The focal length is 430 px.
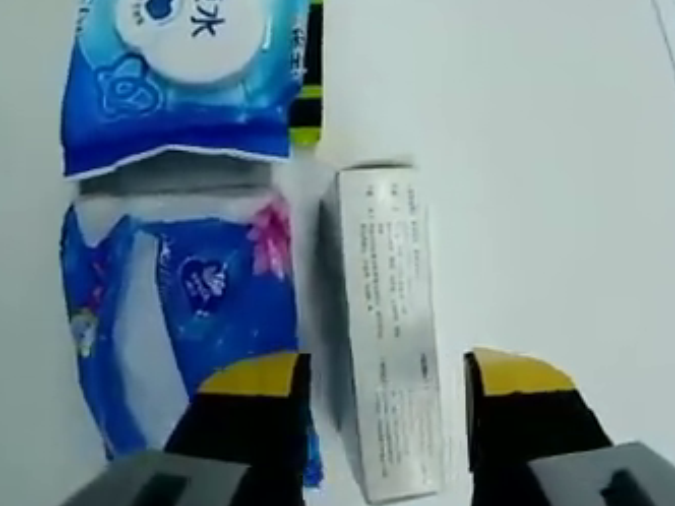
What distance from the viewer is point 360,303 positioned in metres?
0.130

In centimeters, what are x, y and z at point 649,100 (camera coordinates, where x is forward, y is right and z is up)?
(20.6, 19.8, 8.9)

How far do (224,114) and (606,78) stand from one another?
0.217 metres

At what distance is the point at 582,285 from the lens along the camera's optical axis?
0.659 ft

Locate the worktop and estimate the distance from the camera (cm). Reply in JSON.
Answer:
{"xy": [547, 74], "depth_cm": 20.1}

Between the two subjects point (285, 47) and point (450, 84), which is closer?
point (285, 47)

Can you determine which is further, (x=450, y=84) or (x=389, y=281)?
(x=450, y=84)

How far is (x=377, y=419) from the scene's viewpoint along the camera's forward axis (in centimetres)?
13.0

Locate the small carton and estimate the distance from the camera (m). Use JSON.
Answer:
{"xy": [389, 328], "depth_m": 0.131}

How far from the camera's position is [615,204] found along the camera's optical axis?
0.667 feet

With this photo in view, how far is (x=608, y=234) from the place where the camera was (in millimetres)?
203

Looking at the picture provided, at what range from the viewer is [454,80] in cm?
19.7

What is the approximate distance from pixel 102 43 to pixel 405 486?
0.210 metres

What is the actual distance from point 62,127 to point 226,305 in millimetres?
105

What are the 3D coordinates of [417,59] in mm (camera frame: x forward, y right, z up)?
(196, 39, 96)

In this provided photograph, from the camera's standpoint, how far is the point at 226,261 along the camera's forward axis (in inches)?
5.43

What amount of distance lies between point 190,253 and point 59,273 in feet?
0.340

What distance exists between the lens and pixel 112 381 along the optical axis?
5.14 inches

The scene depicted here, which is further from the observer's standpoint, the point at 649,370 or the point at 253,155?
the point at 649,370
